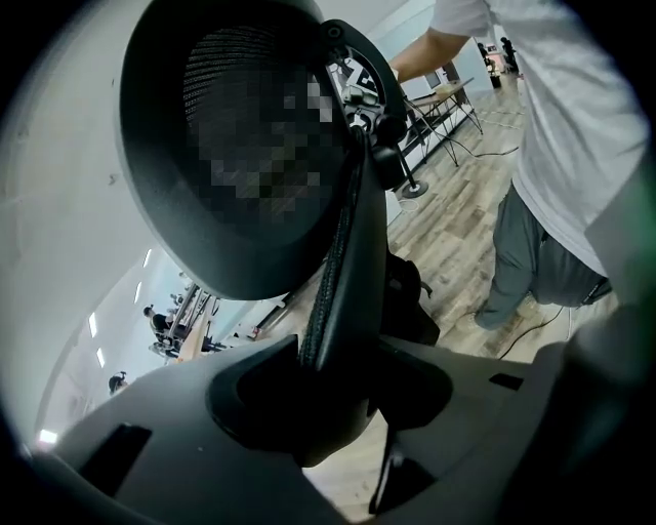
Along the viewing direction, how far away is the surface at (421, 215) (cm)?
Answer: 163.4
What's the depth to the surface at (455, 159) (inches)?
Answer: 61.0
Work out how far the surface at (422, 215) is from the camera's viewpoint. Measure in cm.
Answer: 162.4
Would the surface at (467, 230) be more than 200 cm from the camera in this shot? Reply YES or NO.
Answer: NO
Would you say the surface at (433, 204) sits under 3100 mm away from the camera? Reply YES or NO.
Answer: YES
